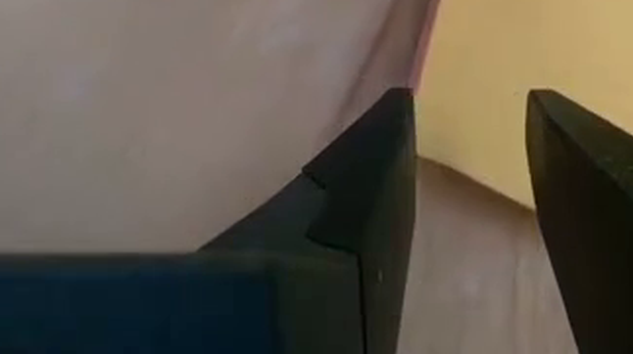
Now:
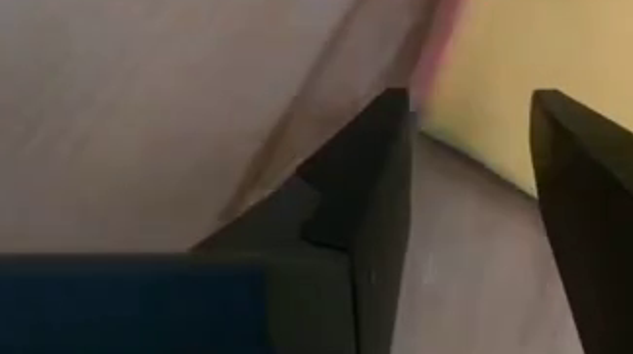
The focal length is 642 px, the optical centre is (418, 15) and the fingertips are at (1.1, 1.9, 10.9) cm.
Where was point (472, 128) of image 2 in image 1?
[464, 150]
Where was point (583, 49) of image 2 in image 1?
[556, 72]
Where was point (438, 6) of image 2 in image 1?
[420, 40]
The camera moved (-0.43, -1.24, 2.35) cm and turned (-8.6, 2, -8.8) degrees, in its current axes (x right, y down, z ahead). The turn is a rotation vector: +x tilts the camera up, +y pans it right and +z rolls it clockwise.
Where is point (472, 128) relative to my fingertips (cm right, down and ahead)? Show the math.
In image 1: (464, 150)
Lens distortion: small
Without the rotation = (464, 150) rotated by (8.6, -2, 8.8) degrees = (427, 56)
Parallax in y = 56 - 128 = -72 px
Pixels from centre = 56 - 15 = 41 px
Depth = (focal length * move down - pixels from centre * move ahead) / parallax = (642 * (-1.24) - 41 * 2.35) / (-72) = (-796.08 - 96.35) / (-72) = -892.43 / (-72) = 12.4 cm
Right of the camera = (x - centre x) * depth / focal length = (472 - 418) * 12.4 / 642 = 1.0 cm
Down from the camera = (y - centre y) * depth / focal length = (128 - 15) * 12.4 / 642 = 2.2 cm
Offset = (right, down, depth) - fingertips = (1.0, 2.2, 12.4) - (1.1, 1.9, 10.9) = (-0.1, 0.3, 1.5) cm
If I closed now, would that point be between the fingertips? maybe
